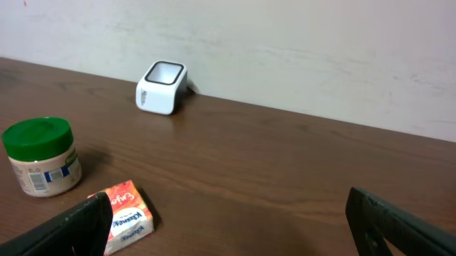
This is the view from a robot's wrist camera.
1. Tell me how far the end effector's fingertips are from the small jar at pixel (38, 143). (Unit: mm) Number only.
257
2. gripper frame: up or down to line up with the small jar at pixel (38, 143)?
down
